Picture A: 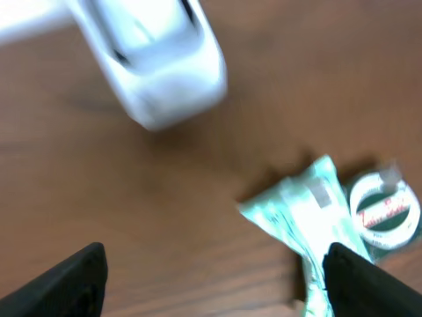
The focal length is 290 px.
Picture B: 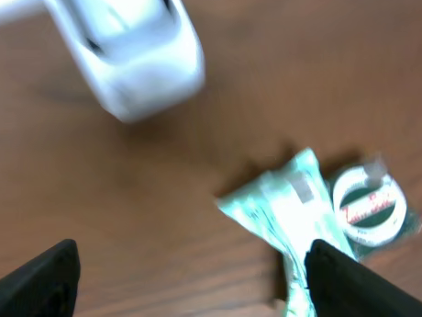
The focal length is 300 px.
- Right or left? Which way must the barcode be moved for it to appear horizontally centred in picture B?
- Left
